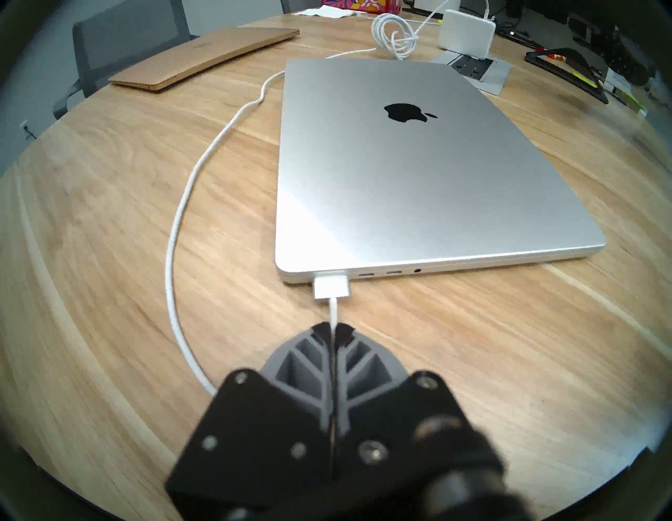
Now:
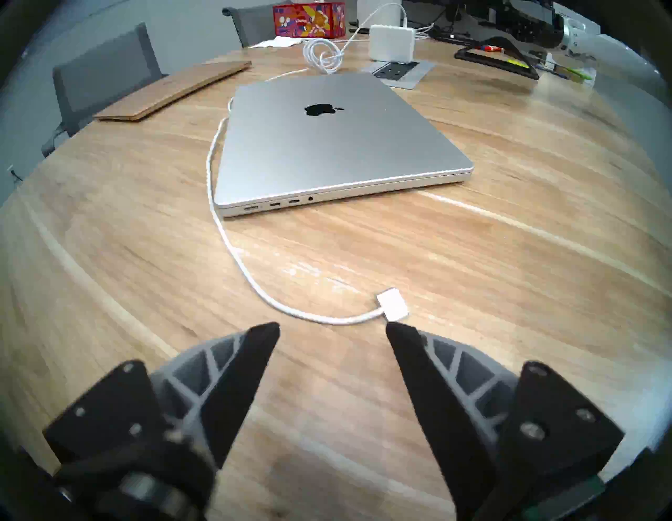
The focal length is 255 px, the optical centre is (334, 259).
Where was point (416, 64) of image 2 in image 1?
[491, 62]
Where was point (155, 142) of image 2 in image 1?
[179, 125]
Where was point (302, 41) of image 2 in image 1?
[353, 14]
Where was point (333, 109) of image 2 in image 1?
[423, 115]
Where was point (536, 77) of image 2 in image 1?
[605, 101]
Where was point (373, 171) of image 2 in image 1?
[502, 234]
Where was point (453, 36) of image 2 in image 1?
[513, 33]
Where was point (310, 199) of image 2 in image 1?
[417, 271]
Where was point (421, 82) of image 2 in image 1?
[505, 87]
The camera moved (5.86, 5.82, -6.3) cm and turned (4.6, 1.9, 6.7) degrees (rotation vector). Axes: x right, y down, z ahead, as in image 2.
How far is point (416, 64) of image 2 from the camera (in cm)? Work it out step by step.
Same point in image 1: (491, 62)
Lens distortion: too large to triangulate
Estimated depth ≈ 49.8 cm
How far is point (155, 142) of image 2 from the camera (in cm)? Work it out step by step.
Same point in image 1: (179, 125)
Lens distortion: too large to triangulate
Estimated depth ≈ 30.2 cm
